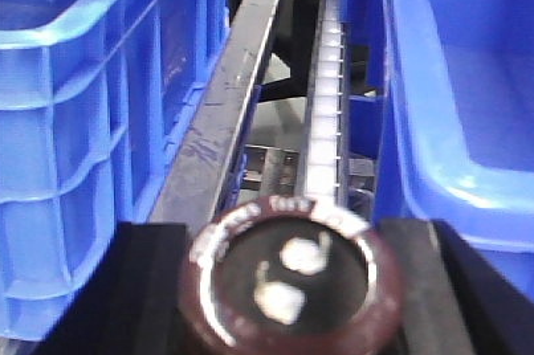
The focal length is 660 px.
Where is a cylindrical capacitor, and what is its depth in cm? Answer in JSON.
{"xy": [293, 288], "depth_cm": 8.4}
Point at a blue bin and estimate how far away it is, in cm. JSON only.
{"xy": [43, 12], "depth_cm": 67.1}
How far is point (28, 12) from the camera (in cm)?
66.7
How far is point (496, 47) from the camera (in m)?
0.635
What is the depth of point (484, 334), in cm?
8.0
